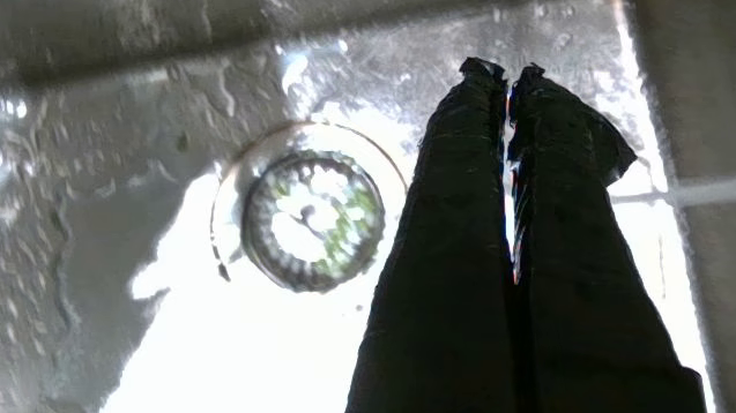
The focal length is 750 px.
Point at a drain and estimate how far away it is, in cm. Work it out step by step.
Position in the image: (310, 201)
Endpoints: (292, 291), (322, 124)
Apparent span = √((322 - 292)² + (291 - 124)²) = 170 px
True span ≈ 9.9 cm
Depth = focal length · true span / apparent span = 750 · 9.9 / 170 = 43.7 cm
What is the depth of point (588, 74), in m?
0.486
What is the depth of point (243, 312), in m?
0.428
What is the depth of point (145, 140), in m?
0.413
